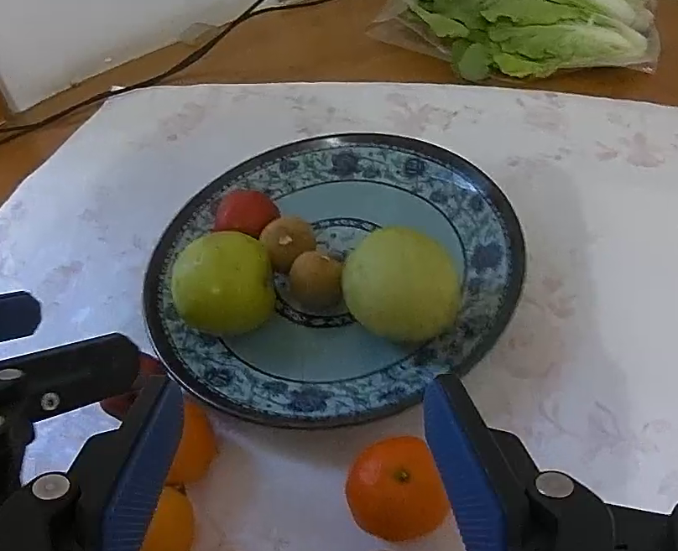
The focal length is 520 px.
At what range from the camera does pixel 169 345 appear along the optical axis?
0.700ft

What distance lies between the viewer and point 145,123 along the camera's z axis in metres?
0.385

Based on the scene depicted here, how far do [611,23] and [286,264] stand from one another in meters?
0.300

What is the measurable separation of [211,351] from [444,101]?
0.765 feet

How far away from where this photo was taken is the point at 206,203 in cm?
27.3

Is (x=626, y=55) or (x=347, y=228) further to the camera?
(x=626, y=55)

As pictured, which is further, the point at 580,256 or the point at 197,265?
the point at 580,256

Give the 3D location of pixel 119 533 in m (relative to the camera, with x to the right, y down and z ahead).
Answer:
(-0.035, 0.043, 0.072)

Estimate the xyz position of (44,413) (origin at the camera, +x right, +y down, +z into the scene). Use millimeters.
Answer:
(-76, 37, 116)

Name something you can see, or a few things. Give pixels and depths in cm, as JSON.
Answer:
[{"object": "red fruit", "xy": [247, 211], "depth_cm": 24.1}, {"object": "plate", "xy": [309, 360], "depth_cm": 21.2}, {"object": "single orange", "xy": [396, 488], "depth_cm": 14.9}]

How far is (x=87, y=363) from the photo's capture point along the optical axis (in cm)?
13.2

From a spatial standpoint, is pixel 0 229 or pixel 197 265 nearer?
pixel 197 265

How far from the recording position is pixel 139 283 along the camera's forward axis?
262 millimetres

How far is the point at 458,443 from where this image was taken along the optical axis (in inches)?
3.76

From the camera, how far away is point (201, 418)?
0.180 meters

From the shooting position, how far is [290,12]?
1.688 feet

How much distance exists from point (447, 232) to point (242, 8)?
427mm

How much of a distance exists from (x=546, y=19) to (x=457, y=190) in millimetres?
186
